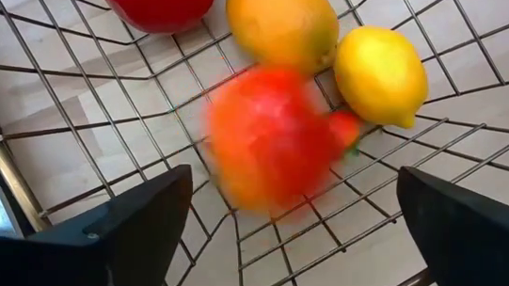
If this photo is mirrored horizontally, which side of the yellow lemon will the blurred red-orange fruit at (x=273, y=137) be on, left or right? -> right
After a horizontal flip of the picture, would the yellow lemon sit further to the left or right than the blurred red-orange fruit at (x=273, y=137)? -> left
